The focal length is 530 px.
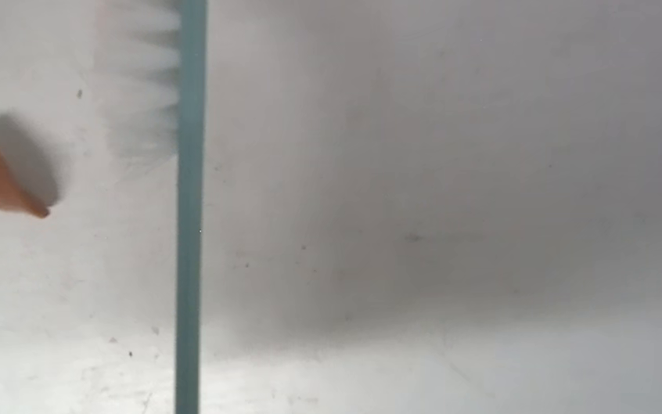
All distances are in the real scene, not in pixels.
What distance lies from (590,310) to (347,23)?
0.309 ft

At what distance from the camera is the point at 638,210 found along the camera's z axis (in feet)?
0.537

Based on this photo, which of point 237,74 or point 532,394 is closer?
point 237,74

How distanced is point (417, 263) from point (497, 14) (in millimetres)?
63

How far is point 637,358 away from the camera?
0.168 meters

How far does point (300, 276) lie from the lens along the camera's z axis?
5.95 inches

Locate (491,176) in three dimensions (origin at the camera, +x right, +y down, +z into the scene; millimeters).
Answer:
(39, -8, 157)

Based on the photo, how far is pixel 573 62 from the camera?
157 millimetres

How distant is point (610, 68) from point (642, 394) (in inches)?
3.11

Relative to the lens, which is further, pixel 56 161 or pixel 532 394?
pixel 532 394

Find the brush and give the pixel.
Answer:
[190, 205]

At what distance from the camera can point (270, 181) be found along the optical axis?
147 millimetres

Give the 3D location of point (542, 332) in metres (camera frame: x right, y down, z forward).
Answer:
(0.052, 0.030, 0.163)

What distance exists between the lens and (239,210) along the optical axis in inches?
5.76

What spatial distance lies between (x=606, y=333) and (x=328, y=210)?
77 millimetres

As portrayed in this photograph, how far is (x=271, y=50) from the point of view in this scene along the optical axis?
0.143m

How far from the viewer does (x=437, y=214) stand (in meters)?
0.155

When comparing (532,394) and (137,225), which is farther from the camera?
(532,394)
